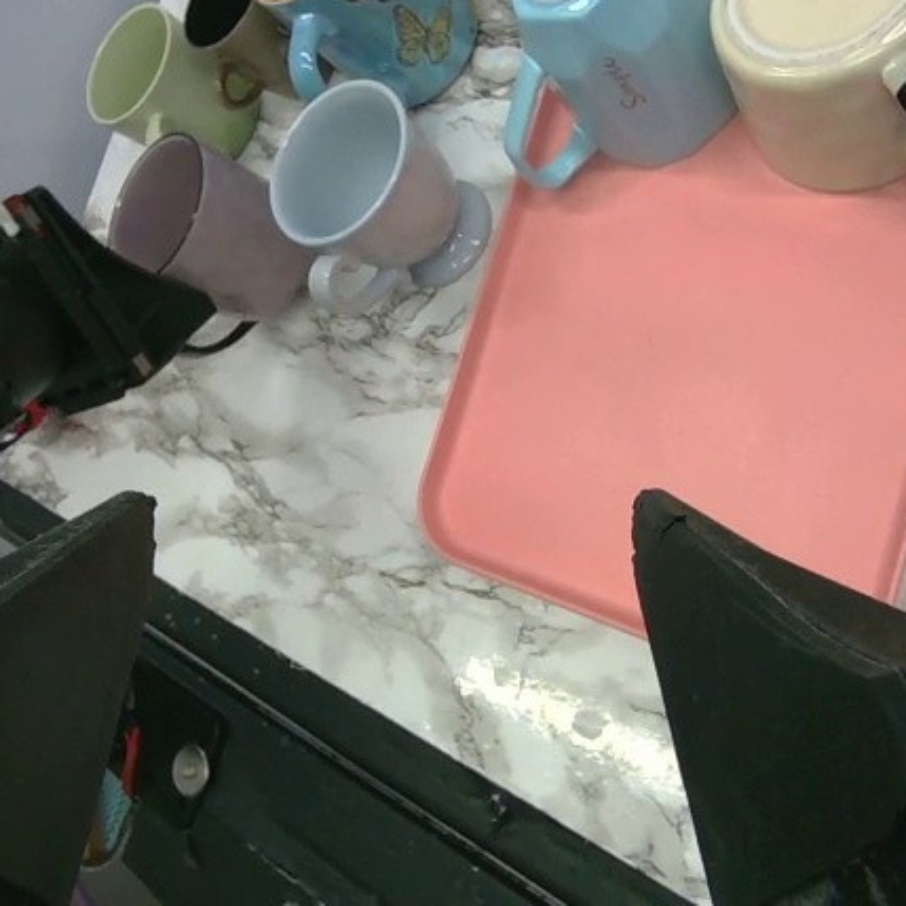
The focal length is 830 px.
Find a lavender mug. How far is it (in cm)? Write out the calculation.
Location: (218, 231)
Endpoints: (141, 156), (267, 317)
Size in pixels = √((267 - 141)² + (317 - 156)²) = 204 px
Actual size ≈ 11.7 cm
Distance = focal length · actual size / size in pixels = 830 · 11.7 / 204 = 47.6 cm
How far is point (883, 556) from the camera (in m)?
0.315
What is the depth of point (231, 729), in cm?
48.4
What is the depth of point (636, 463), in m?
0.380
